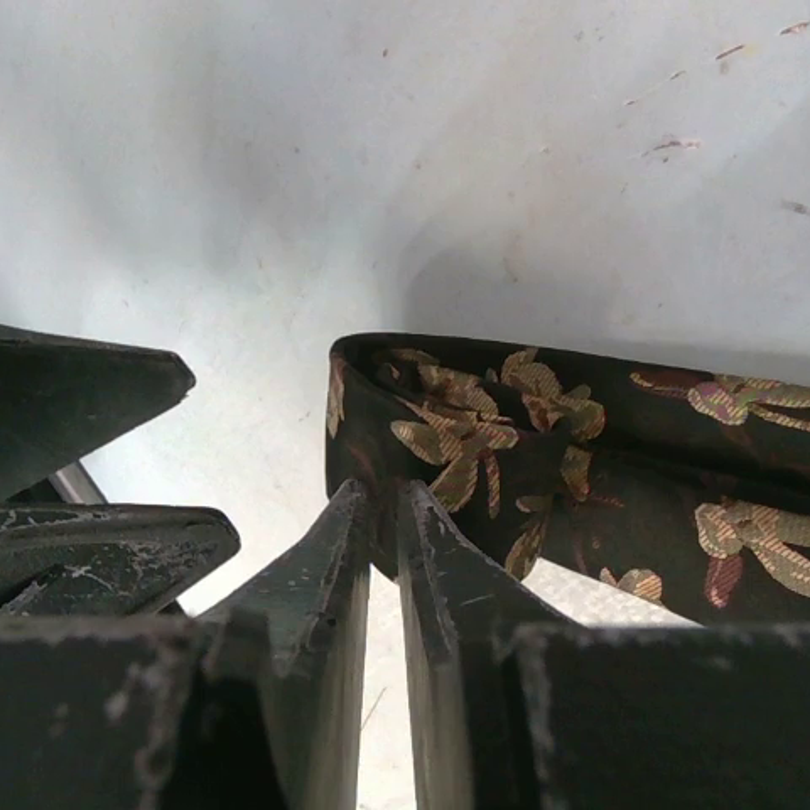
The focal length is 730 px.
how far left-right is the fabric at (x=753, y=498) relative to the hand It's 7.8 centimeters right.
